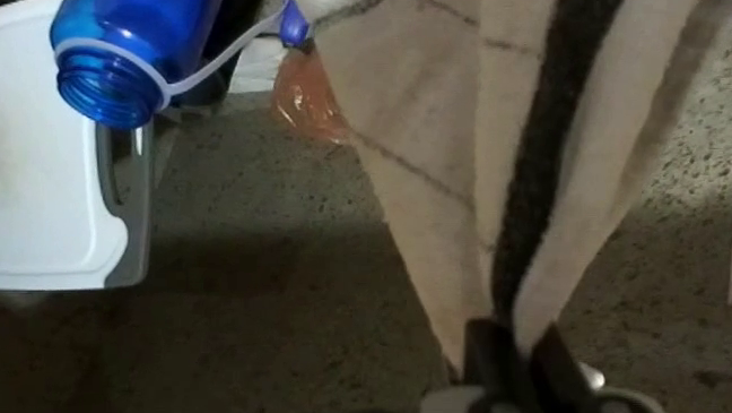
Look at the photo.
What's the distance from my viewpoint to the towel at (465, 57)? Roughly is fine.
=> I'd estimate 16 centimetres.
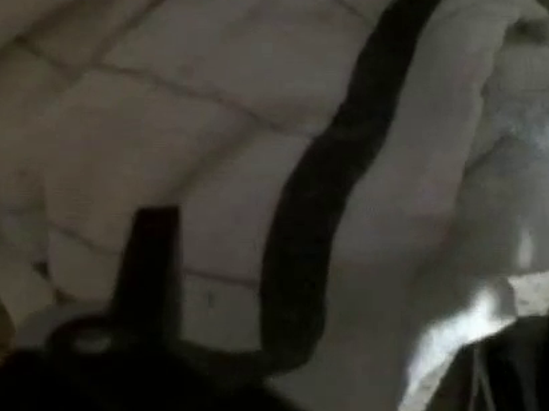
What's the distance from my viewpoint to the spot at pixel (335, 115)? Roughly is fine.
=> I'd estimate 20 centimetres.
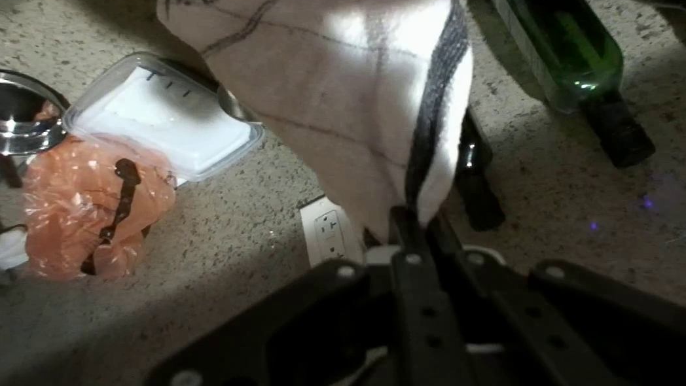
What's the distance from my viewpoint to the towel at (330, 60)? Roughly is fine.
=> I'd estimate 17 centimetres.
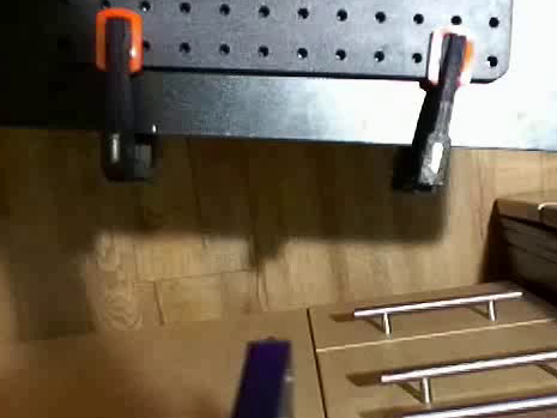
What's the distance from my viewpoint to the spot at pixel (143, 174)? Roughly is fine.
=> I'd estimate 58 centimetres.
